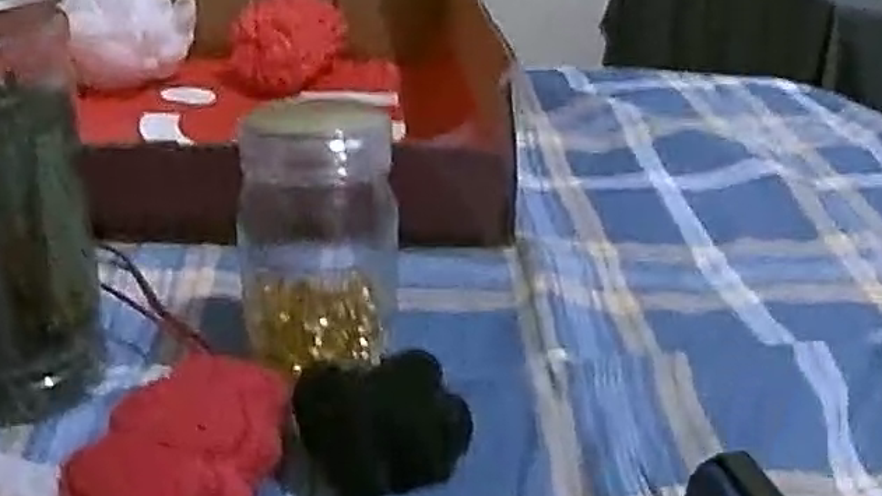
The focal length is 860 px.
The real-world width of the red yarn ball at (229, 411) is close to 3.3 cm.
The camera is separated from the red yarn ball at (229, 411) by 19.3 cm.
